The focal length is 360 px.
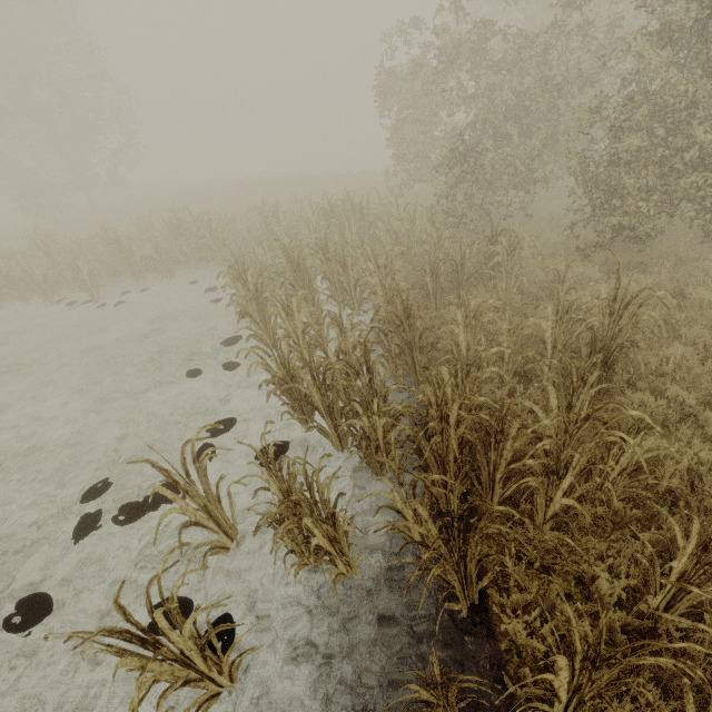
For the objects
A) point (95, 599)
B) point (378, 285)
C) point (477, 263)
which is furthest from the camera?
point (477, 263)

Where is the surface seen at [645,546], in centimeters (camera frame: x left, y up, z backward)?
(-279, -184, -343)

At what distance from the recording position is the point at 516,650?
10.0ft

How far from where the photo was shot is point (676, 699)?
106 inches

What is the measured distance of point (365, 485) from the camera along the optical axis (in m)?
4.76

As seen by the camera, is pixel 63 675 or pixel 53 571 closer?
pixel 63 675

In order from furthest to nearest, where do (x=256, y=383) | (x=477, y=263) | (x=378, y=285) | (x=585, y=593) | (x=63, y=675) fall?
(x=477, y=263) → (x=256, y=383) → (x=378, y=285) → (x=63, y=675) → (x=585, y=593)

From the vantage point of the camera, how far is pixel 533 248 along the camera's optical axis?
9359mm

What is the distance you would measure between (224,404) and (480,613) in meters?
5.34

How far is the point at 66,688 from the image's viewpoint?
3.62 m

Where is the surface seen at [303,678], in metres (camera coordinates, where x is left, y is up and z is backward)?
(0.49, -2.97, -3.28)

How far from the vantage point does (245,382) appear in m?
7.34

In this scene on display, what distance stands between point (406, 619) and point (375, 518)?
110 cm

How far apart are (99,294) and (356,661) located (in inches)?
525

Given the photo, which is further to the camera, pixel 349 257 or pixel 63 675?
pixel 349 257

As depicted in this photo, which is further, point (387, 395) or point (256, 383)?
point (256, 383)

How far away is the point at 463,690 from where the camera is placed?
2936 millimetres

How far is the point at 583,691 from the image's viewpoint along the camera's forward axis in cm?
215

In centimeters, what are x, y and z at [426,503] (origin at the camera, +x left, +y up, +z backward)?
(-66, -137, -332)

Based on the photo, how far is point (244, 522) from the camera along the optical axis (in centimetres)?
475

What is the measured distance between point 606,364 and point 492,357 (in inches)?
54.4

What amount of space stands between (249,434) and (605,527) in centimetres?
506

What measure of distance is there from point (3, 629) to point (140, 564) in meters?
1.28
